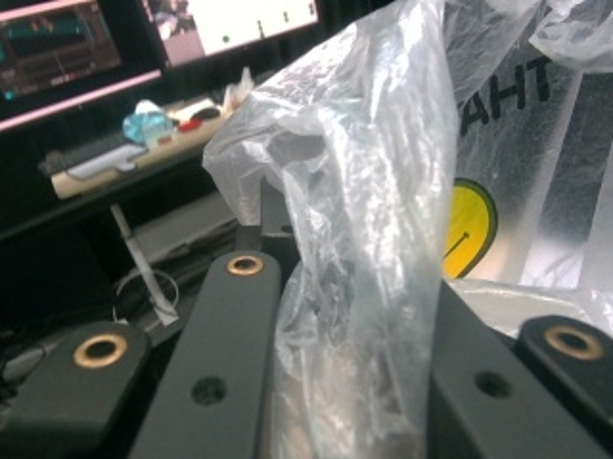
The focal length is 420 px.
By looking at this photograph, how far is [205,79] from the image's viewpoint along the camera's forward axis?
60.23 inches

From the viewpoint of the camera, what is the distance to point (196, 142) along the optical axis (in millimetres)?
1111

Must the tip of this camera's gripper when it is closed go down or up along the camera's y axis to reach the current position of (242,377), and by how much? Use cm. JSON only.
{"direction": "down", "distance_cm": 2.4}

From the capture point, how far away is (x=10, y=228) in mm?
834

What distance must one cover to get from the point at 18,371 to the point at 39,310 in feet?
0.794

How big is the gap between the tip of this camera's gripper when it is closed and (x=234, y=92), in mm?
1327

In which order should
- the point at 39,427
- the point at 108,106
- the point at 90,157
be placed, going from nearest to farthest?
the point at 39,427 → the point at 90,157 → the point at 108,106

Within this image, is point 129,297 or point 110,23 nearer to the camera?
point 110,23

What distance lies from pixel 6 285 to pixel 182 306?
68.3cm

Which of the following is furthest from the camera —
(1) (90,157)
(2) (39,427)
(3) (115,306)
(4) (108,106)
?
(3) (115,306)

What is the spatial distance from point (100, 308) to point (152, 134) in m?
0.862

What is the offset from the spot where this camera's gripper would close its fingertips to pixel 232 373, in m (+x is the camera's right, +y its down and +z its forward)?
(-0.007, 0.024, -0.052)

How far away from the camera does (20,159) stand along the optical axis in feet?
4.584

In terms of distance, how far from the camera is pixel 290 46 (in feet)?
5.289

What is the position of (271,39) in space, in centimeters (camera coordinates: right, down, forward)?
(-13.6, -71.9, 155.9)

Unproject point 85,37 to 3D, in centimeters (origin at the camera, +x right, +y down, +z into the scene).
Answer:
(-69.5, -60.5, 125.2)

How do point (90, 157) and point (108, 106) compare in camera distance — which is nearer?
point (90, 157)

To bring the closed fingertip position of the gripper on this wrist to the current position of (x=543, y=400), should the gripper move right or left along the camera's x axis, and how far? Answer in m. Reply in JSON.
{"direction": "right", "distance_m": 0.034}

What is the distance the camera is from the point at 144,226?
1570 mm

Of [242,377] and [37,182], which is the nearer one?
[242,377]

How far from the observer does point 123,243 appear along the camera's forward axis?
1.542 m

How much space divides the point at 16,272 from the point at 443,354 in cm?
184.8

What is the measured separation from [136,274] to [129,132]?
0.630 meters

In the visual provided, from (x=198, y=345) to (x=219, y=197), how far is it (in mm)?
1704

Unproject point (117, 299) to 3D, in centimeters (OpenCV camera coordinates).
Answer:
(-77.1, 28.6, 164.2)

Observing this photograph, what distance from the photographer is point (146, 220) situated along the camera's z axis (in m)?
1.575

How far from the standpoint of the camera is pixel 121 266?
158.9 centimetres
